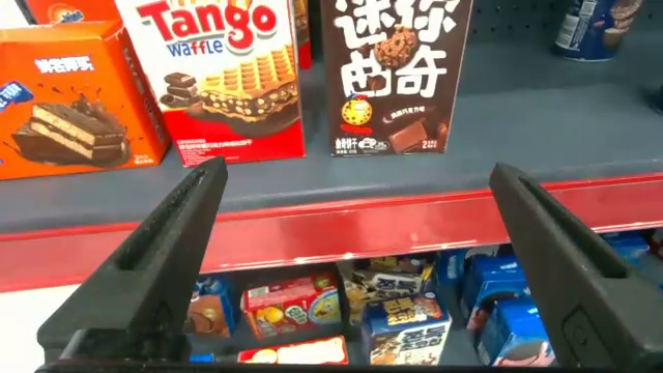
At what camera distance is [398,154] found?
25.2cm

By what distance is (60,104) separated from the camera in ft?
0.74

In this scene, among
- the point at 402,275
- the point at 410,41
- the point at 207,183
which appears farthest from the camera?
the point at 402,275

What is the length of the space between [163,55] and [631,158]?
320 millimetres

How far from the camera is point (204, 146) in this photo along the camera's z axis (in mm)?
240

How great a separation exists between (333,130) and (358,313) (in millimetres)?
393

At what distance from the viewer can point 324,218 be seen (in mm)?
215

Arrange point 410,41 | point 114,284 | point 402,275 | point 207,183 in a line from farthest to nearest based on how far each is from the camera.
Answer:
point 402,275 → point 410,41 → point 207,183 → point 114,284

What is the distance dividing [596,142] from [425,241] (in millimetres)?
159

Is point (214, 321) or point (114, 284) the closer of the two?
point (114, 284)

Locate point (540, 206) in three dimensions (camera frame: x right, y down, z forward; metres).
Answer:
(0.062, 0.005, 0.100)

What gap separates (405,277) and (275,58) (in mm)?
359

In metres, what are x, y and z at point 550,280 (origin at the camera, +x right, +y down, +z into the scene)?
(0.059, 0.024, 0.090)

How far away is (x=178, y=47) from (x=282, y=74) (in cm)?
6.2

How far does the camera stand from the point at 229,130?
0.23 meters

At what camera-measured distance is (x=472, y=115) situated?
0.30 m

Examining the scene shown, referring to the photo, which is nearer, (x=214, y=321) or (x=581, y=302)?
(x=581, y=302)

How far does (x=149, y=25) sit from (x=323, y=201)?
14.5cm

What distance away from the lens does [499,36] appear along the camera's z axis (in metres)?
0.46

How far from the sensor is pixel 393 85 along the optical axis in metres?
0.22

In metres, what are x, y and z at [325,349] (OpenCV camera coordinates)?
(-0.008, 0.225, 0.476)

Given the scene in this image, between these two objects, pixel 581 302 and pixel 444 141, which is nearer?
pixel 581 302

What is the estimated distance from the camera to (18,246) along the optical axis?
209mm
